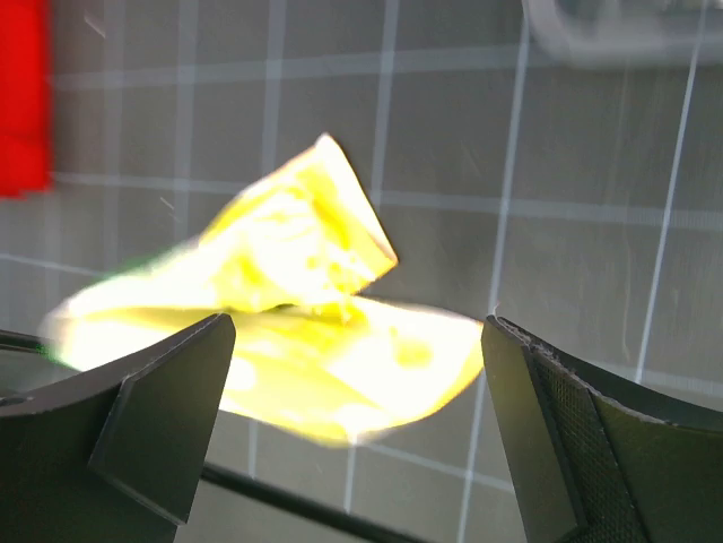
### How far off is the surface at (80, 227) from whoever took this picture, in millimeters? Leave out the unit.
513

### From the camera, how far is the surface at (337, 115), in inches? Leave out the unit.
14.7

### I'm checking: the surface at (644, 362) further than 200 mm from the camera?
yes

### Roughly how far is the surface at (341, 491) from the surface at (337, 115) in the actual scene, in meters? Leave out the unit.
0.336

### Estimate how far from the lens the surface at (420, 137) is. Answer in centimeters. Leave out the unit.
34.7

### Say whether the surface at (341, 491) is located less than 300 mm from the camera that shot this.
no

